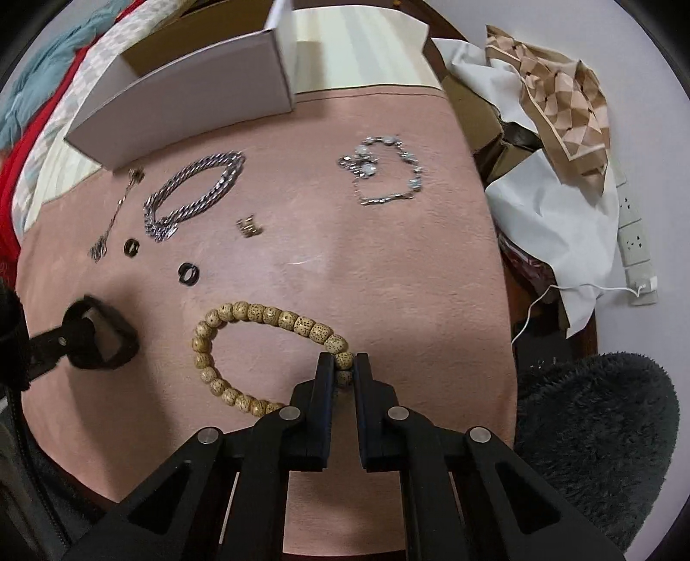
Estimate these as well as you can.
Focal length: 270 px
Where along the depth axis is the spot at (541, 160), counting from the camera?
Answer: 15.1 inches
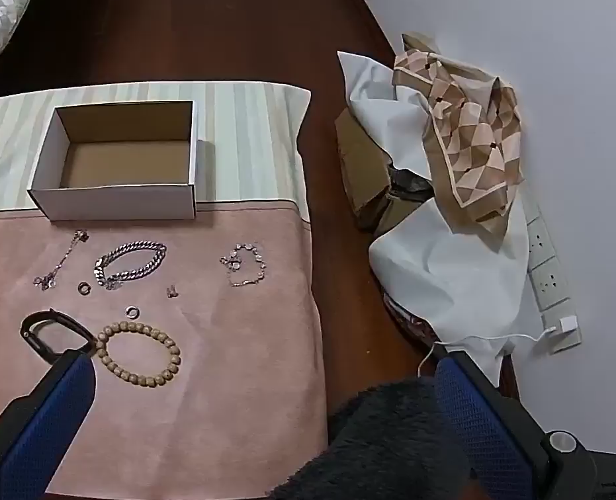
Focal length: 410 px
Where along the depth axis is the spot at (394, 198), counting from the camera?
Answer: 32.1 inches
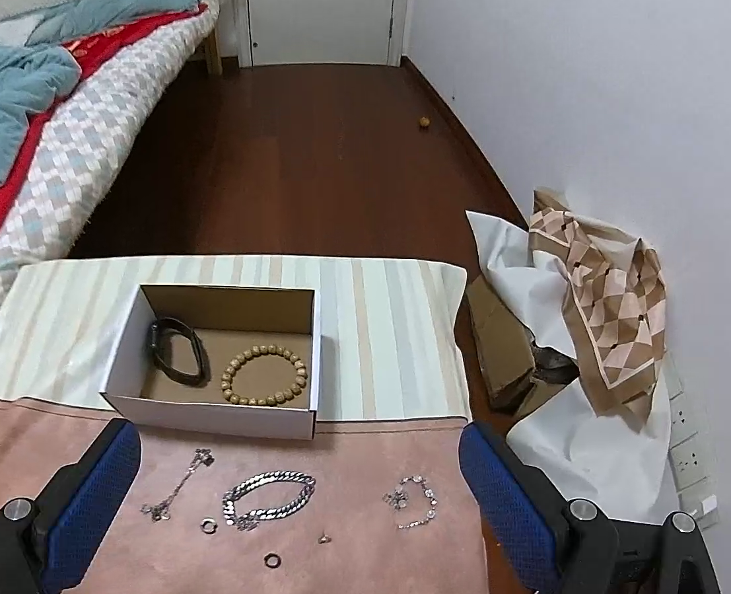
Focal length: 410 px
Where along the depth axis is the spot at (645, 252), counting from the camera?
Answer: 26.2 inches
